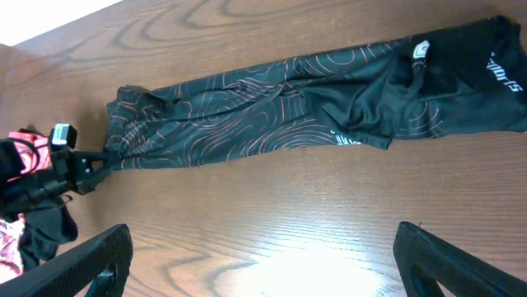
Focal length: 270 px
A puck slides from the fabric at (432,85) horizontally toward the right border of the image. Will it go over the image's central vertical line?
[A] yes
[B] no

B

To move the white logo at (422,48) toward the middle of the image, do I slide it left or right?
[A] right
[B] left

B

